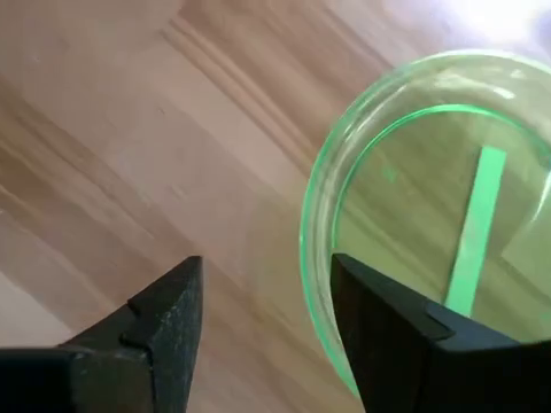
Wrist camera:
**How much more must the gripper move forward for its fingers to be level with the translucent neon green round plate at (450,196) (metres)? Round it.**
Around 0.05 m

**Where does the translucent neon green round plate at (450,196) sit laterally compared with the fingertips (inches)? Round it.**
3 in to the right

